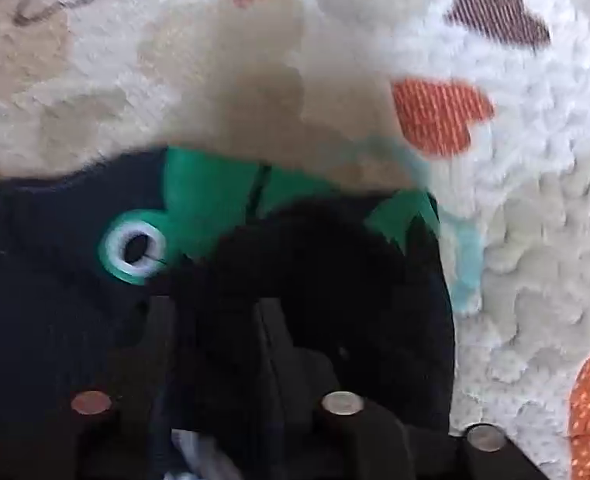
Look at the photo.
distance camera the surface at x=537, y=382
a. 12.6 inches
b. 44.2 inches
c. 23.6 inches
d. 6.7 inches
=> d.
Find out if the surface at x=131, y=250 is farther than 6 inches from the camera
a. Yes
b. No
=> a.
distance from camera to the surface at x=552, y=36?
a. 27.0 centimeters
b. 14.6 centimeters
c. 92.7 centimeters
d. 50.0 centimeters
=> a.
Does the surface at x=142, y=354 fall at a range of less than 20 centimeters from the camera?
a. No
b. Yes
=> b.
